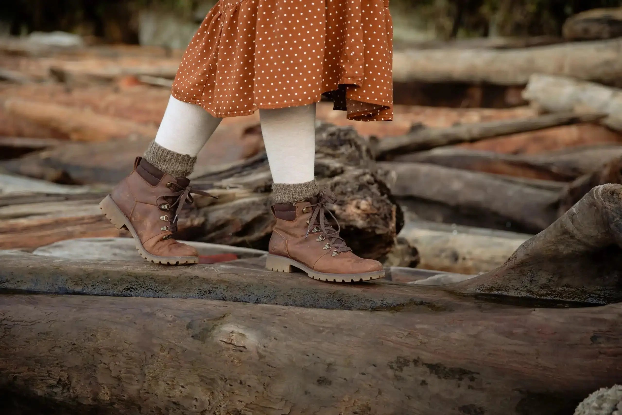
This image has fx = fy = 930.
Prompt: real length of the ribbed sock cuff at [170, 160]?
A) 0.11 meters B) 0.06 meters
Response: A)

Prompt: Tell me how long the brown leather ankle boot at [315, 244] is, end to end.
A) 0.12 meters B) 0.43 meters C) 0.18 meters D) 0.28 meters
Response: D)

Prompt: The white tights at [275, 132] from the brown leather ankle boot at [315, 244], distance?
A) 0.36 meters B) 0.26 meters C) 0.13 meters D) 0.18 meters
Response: B)

